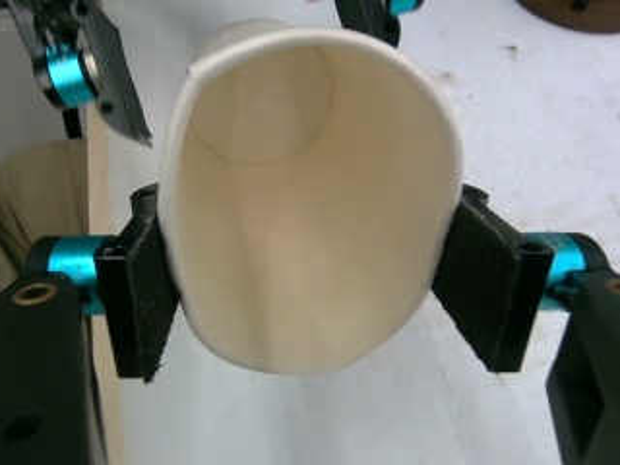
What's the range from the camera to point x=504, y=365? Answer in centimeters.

About 8.8 cm

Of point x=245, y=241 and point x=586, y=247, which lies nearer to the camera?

Point x=586, y=247

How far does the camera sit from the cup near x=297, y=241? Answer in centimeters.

About 13.7 cm

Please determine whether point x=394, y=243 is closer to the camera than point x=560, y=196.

Yes

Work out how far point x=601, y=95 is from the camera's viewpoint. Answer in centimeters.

About 26.5 cm

